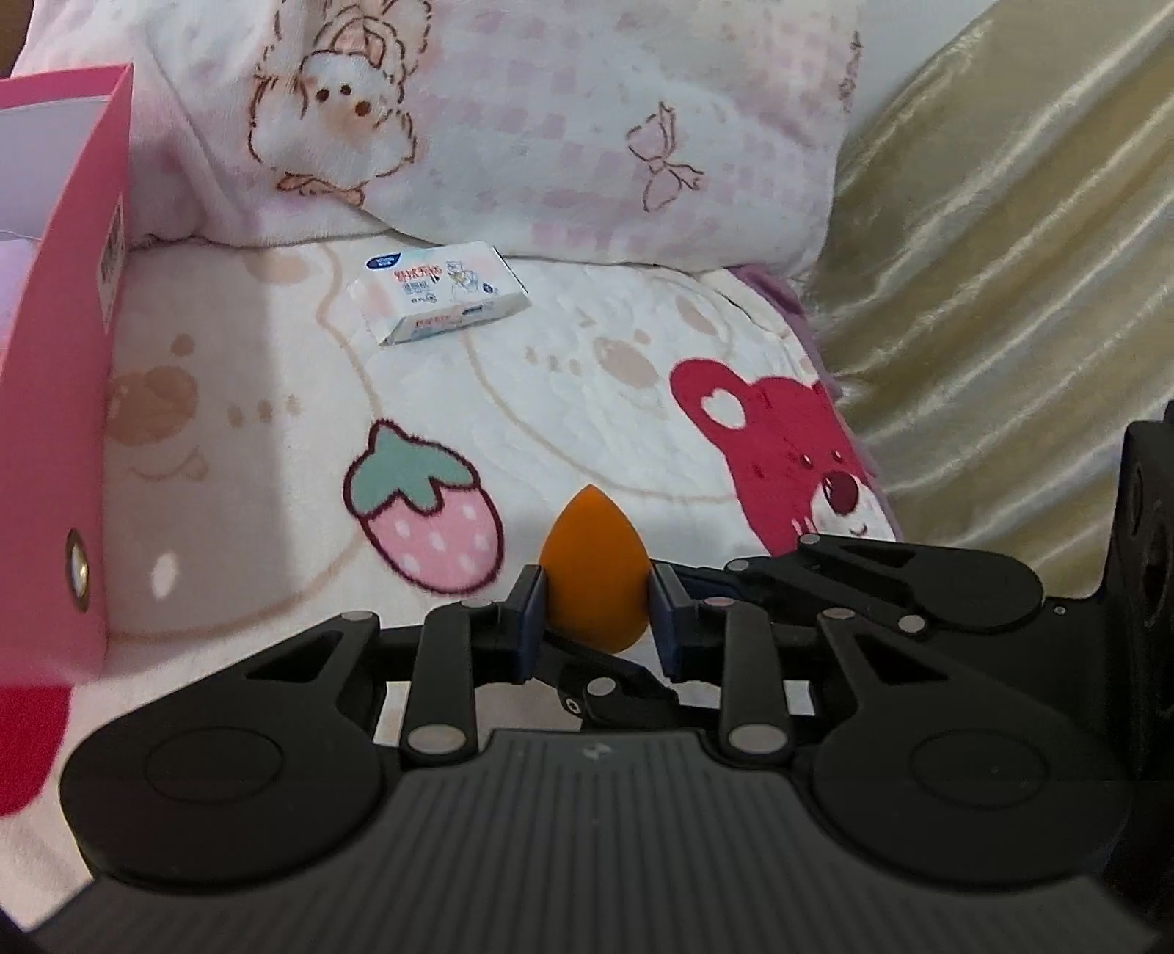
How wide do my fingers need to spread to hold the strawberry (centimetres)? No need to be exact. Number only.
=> 8
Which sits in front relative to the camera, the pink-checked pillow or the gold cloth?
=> pink-checked pillow
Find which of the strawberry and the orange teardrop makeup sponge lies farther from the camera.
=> strawberry
